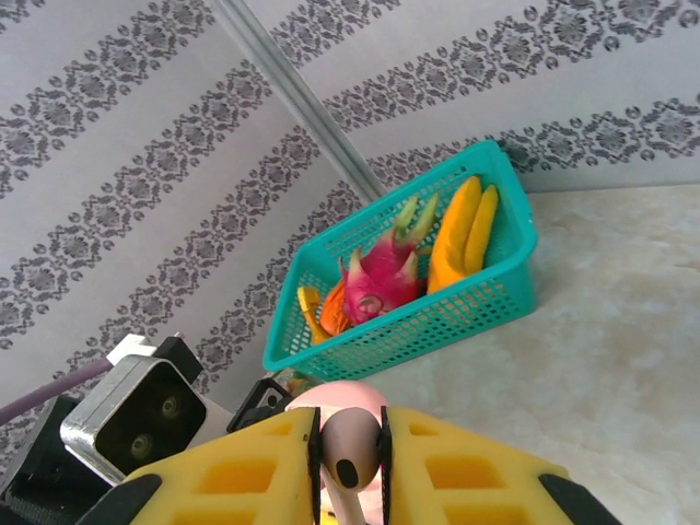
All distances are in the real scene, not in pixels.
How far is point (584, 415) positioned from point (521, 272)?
0.135 metres

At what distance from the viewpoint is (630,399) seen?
34.8cm

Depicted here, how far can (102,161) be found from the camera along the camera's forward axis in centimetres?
60.8

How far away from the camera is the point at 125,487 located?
60 mm

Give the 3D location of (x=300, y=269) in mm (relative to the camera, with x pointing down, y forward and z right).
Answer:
(4, 679, -79)

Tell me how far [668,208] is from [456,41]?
29.8cm

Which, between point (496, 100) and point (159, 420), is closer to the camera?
point (159, 420)

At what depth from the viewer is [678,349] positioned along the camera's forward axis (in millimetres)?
352

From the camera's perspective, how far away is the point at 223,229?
0.715m

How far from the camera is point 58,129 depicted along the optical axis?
0.576m

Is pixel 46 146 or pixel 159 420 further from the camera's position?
pixel 46 146

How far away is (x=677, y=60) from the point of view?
380mm

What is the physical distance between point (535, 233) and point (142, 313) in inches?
22.14

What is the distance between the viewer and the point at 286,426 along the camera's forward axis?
81mm

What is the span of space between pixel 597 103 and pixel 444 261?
0.769 feet

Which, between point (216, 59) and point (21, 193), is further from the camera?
point (216, 59)

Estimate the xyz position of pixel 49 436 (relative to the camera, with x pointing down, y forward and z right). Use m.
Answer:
(0.087, 0.217, -0.154)
